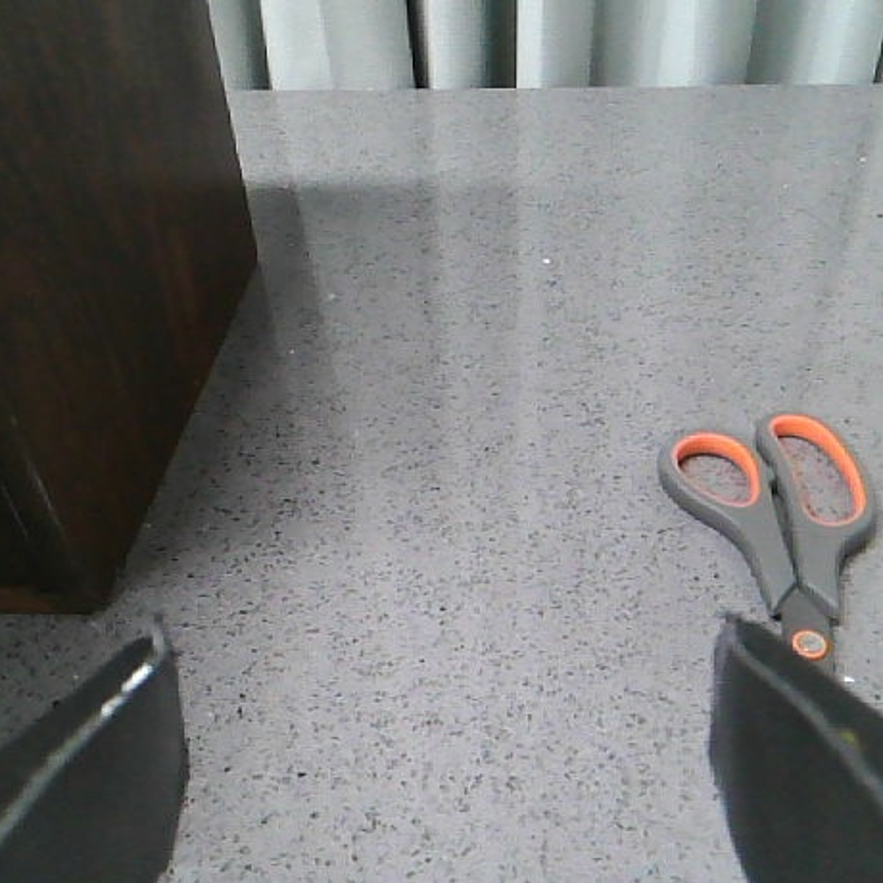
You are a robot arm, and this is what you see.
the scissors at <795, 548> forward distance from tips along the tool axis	20.2 centimetres.
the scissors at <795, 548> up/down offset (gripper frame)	8.4 centimetres down.
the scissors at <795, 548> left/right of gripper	Right.
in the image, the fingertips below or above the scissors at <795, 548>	Below.
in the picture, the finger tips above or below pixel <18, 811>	Above.
